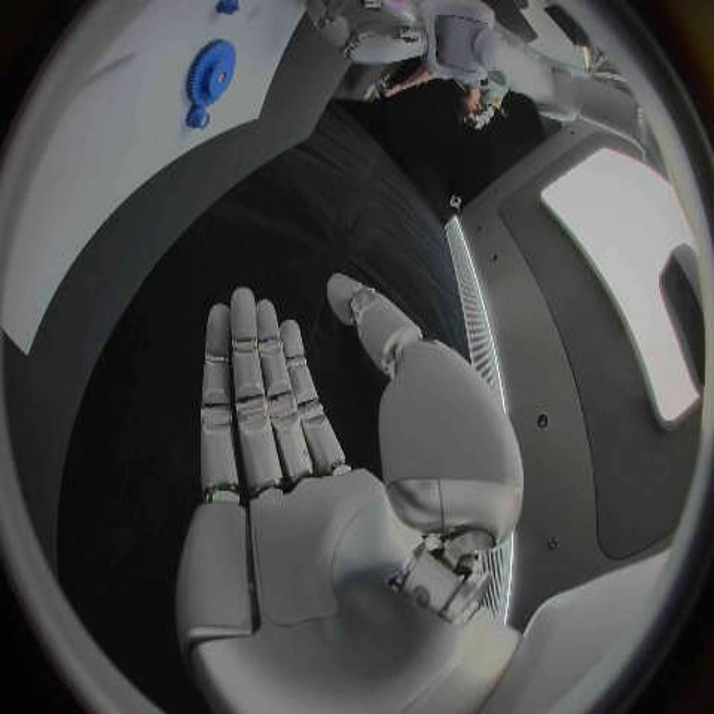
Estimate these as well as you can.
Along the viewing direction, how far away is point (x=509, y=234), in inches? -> 69.2 in
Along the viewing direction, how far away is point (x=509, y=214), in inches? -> 70.9 in
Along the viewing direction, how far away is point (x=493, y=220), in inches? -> 79.7 in
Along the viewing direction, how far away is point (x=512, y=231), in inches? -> 68.0 in
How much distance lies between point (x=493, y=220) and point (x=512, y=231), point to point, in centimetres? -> 39.3 cm
